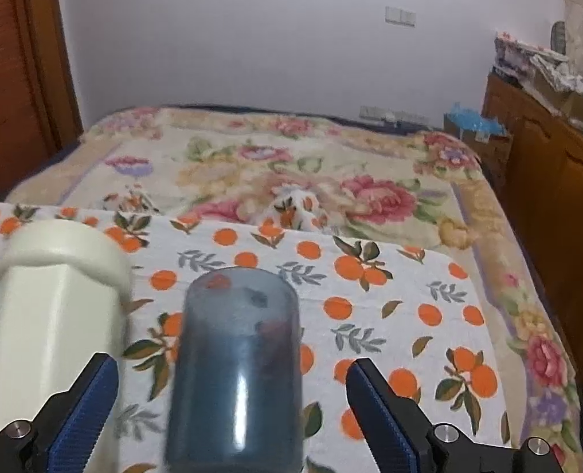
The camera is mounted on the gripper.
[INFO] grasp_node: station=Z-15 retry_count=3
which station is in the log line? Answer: Z-15
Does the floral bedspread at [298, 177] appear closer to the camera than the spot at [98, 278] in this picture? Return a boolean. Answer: False
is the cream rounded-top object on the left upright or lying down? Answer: upright
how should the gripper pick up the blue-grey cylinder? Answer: Close on its sides gently and lift straight up so it doesn't tip or get squeezed.
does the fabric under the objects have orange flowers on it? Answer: yes, it does
